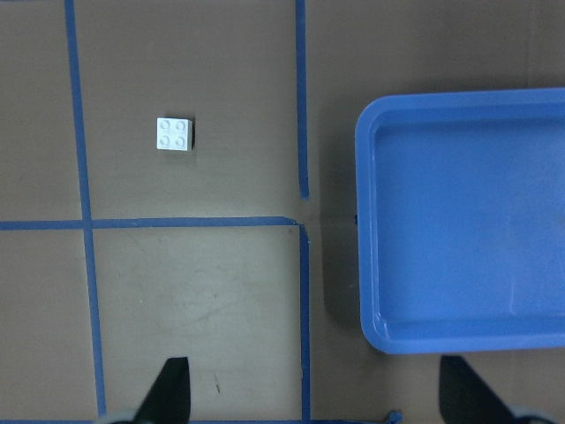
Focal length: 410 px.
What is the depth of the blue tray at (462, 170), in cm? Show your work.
True span ≈ 26.6 cm
Opposite edges: (459, 92), (468, 350)
Apparent span = √((468 - 459)² + (350 - 92)²) = 258 px
Distance = focal length × true span / apparent span = 410 × 26.6 / 258 = 42.3 cm
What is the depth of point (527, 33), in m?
0.422
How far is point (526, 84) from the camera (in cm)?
42.9
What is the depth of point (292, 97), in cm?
43.4
